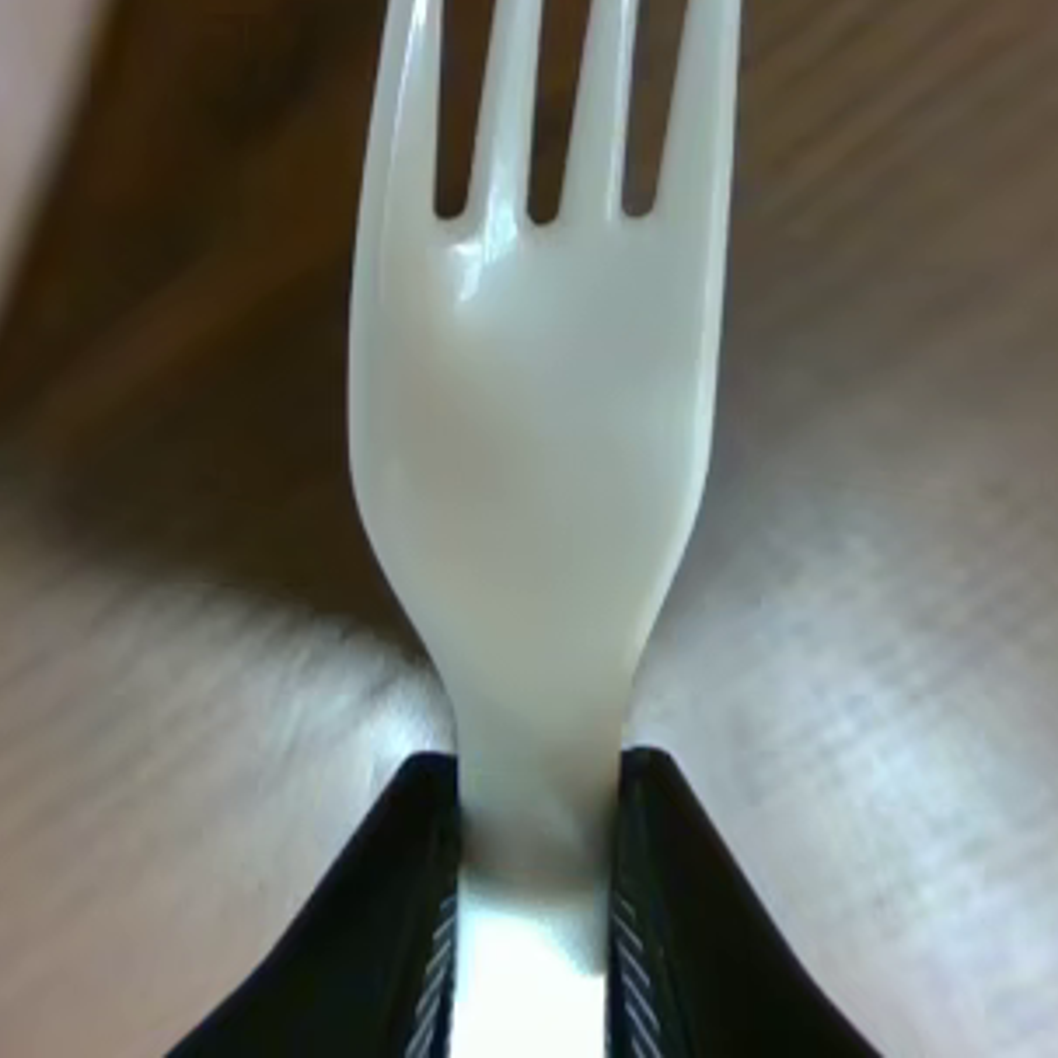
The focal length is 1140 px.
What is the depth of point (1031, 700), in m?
0.109
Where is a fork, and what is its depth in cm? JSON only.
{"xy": [532, 329], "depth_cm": 9.1}
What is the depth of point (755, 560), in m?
0.102
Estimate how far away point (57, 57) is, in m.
0.085
